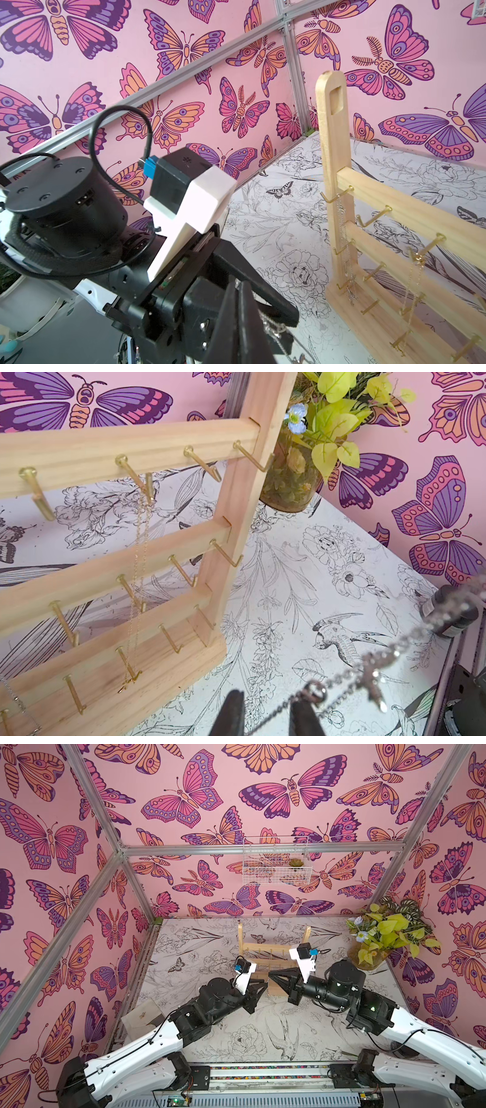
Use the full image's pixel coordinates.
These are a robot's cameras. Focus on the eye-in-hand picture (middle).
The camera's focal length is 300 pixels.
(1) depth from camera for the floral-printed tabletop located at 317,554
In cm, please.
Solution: about 56.2 cm
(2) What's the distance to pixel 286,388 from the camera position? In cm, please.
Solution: about 19.5 cm
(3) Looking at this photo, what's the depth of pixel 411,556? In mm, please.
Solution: about 643 mm
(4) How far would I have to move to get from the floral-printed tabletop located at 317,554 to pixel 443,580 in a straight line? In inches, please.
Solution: about 11.9 in
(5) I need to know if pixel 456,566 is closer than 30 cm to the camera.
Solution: no
